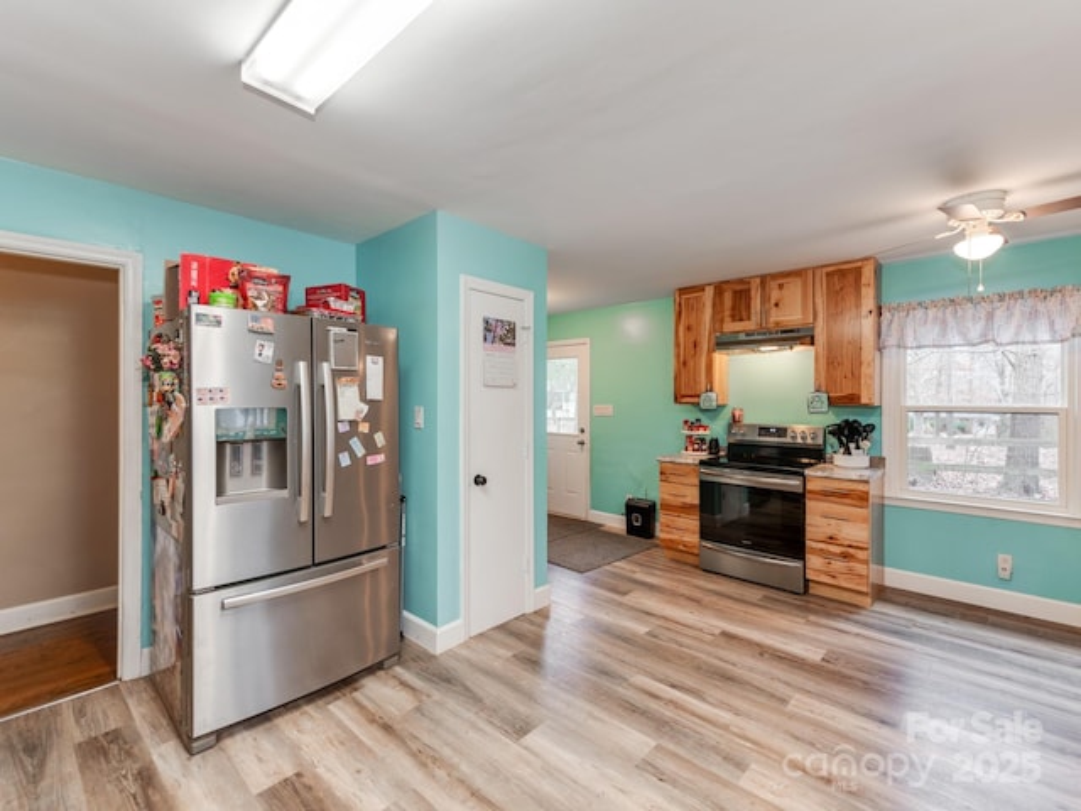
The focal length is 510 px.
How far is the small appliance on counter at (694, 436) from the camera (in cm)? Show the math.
Edges: (696, 419), (696, 453)
True size: about 32.6 cm
Size in the image = 453 - 419 = 34 px
Distance from the camera = focal length * true size / size in the image = 510 * 32.6 / 34 = 489.0 cm
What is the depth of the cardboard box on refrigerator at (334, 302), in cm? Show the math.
Edges: (304, 293), (365, 305)
True size: about 32.7 cm
Size in the image = sqrt((365 - 304)^2 + (305 - 293)^2) = 62 px
Distance from the camera = focal length * true size / size in the image = 510 * 32.7 / 62 = 269.0 cm
